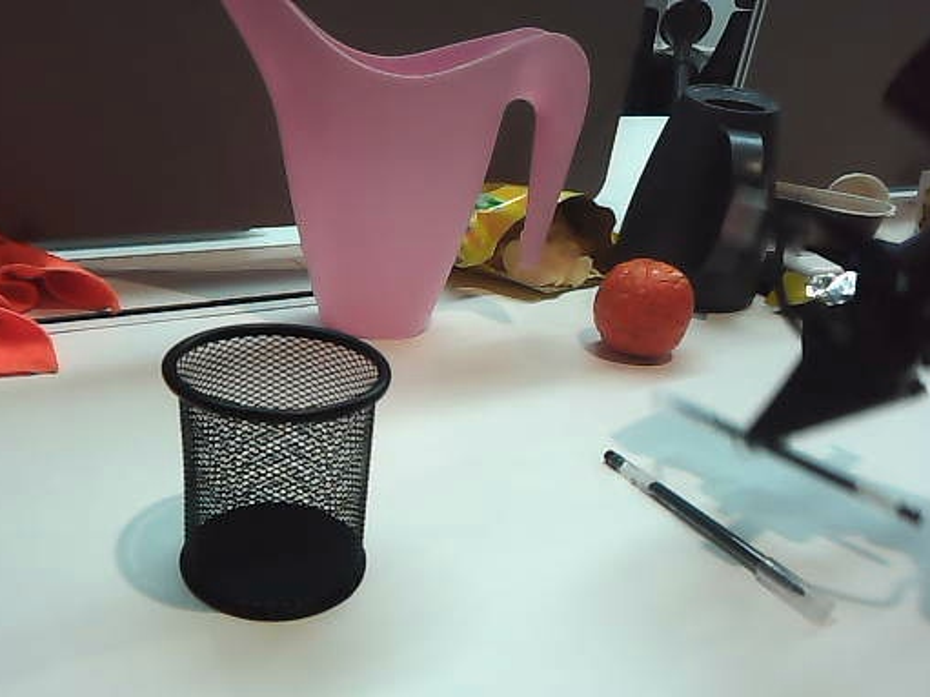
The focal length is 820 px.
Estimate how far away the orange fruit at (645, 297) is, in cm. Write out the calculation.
True span: about 7.0 cm
Edges: (627, 354), (658, 261)
Apparent span = sqrt((658 - 627)^2 + (354 - 261)^2) = 98 px
Depth = focal length * true span / apparent span = 820 * 7.0 / 98 = 58.6 cm
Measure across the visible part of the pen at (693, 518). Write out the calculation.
True span: about 14.7 cm
Edges: (605, 455), (829, 616)
Apparent span = sqrt((829 - 605)^2 + (616 - 455)^2) = 276 px
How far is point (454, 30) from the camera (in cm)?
76.6
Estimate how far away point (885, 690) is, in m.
0.336
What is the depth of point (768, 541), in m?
0.425
